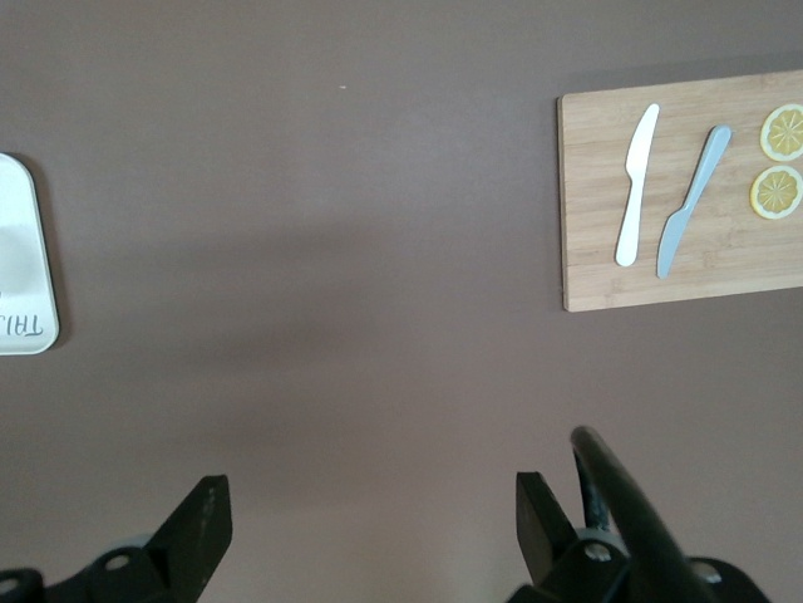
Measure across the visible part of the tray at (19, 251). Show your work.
Real size ≈ 20.3 cm
Edges: (30, 173), (30, 354)
Size in pixels = 354 - 173 = 181 px
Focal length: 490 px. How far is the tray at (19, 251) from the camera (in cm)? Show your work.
Distance from the camera = focal length × real size / size in pixels = 490 × 20.3 / 181 = 55.0 cm
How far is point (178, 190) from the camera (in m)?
0.524
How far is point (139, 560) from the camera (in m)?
0.104
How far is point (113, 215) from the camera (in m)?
0.527
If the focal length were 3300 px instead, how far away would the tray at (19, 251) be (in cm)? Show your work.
Distance from the camera = focal length × real size / size in pixels = 3300 × 20.3 / 181 = 370.1 cm
